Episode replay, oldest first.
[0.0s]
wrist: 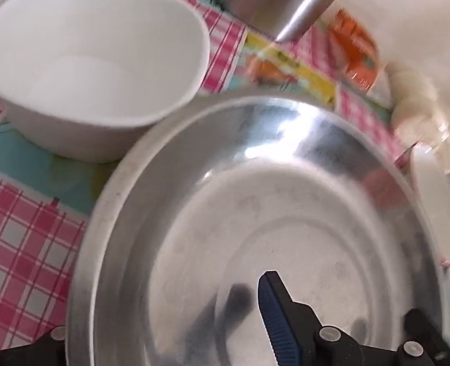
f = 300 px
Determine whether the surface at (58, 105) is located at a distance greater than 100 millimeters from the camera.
Yes
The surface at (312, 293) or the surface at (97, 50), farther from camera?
surface at (97, 50)
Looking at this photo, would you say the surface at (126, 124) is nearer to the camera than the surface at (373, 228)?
Yes
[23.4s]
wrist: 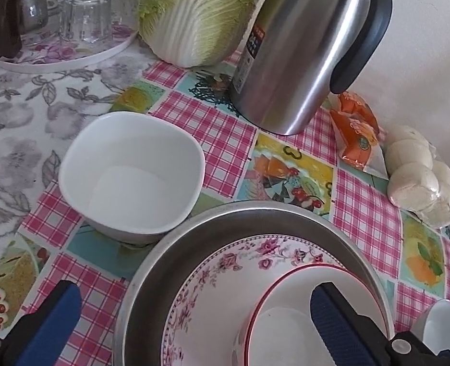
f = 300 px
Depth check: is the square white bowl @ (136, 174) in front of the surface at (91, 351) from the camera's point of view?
No
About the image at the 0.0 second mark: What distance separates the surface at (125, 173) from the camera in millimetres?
91
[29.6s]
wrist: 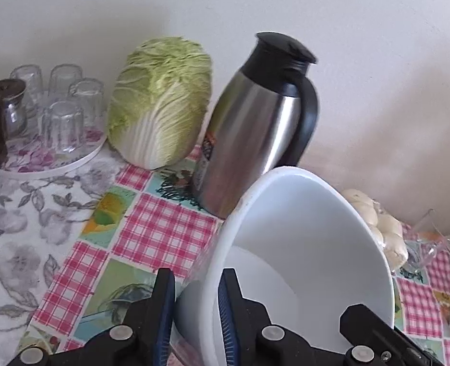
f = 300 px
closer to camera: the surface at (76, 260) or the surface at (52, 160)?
surface at (76, 260)
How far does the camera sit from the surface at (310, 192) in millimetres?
135
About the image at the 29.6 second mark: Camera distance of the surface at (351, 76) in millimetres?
488
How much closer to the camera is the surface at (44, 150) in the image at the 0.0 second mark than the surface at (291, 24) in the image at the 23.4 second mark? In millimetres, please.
142
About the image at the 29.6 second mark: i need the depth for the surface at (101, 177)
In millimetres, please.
435
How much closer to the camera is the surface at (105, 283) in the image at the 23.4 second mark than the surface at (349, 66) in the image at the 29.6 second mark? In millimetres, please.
257
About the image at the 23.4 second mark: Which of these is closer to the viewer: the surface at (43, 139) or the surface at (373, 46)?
surface at (373, 46)
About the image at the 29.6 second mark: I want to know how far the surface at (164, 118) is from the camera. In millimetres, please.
388
